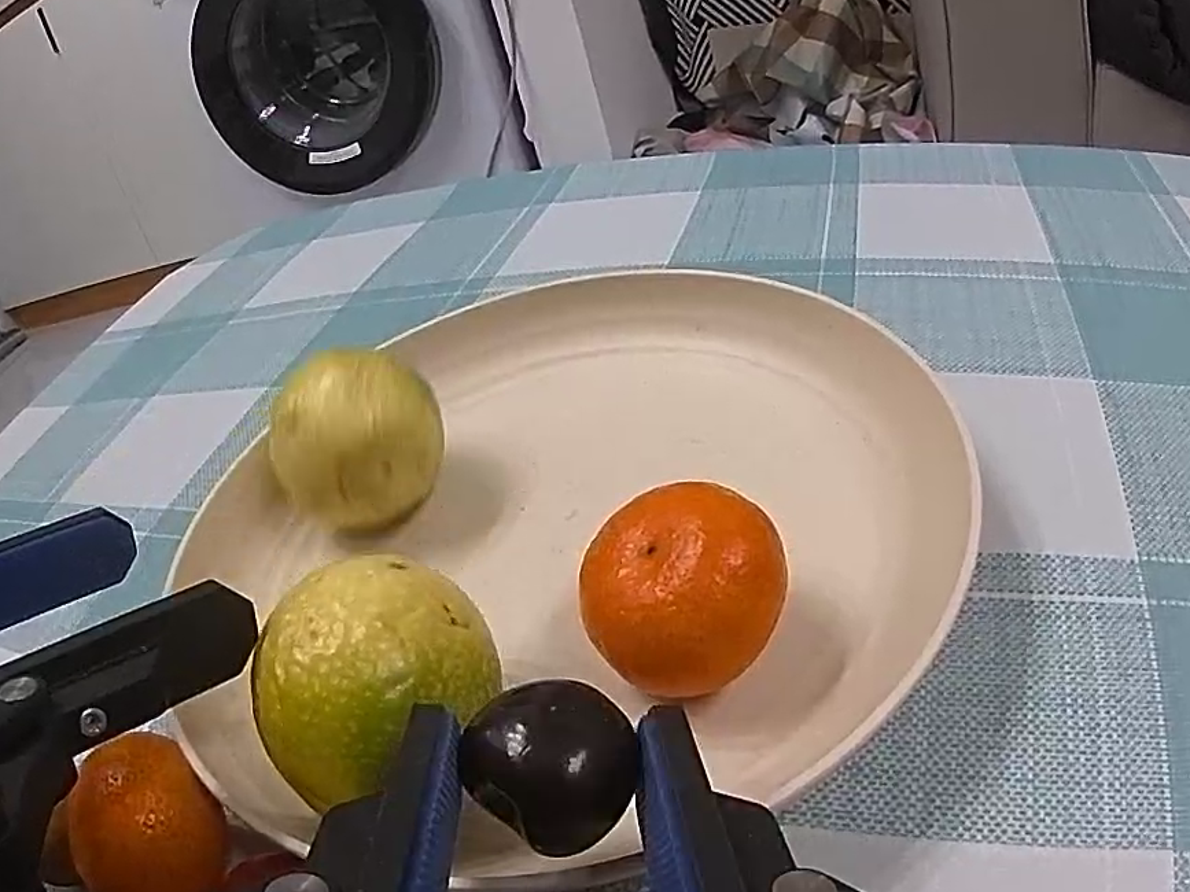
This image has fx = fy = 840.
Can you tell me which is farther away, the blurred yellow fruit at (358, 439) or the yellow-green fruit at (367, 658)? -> The blurred yellow fruit
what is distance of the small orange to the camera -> 14.5 centimetres
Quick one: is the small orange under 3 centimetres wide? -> No
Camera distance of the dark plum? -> 11.1 centimetres
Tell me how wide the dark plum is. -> 2.5 centimetres
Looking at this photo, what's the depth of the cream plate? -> 23.3 centimetres
